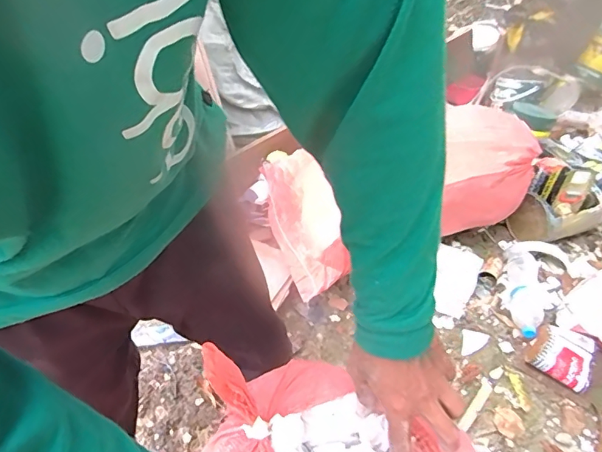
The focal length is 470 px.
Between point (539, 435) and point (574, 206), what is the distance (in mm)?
658

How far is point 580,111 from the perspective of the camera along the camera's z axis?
184.7 centimetres

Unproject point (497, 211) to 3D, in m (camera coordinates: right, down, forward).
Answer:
(0.531, -0.038, 1.303)

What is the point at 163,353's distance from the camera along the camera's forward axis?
120.5 centimetres

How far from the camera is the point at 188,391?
114.6cm

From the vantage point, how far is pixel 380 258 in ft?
1.233

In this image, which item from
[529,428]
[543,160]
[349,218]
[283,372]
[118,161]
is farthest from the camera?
[543,160]

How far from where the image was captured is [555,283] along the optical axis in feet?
4.438

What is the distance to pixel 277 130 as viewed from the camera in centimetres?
156.1

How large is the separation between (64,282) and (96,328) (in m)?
0.121

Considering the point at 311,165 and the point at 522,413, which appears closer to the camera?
the point at 522,413

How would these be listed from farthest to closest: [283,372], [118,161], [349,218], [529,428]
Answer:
1. [529,428]
2. [283,372]
3. [349,218]
4. [118,161]

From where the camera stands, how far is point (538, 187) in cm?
140.4

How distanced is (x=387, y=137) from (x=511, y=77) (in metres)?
1.613

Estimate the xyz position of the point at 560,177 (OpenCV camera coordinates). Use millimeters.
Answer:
(722, -132, 1352)

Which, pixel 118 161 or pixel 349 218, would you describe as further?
pixel 349 218

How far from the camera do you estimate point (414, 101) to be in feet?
0.935

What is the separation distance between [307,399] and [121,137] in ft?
1.231

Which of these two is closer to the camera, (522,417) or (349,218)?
(349,218)

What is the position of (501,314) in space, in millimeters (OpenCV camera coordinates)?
(538, 240, 1275)

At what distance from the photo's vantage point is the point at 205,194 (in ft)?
1.577

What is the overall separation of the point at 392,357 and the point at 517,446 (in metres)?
0.833

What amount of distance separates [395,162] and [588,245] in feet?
4.567
